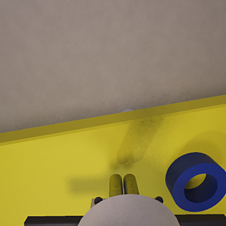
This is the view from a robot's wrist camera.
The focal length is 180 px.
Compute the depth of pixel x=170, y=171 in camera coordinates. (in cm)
Around 17.3 centimetres.
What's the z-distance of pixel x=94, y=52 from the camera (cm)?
Around 82.2 centimetres.
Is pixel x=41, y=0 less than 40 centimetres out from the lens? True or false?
False.
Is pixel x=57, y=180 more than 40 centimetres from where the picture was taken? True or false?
False.
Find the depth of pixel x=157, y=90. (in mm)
Around 896 millimetres.
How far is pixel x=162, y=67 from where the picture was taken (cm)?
Around 86.6 centimetres.
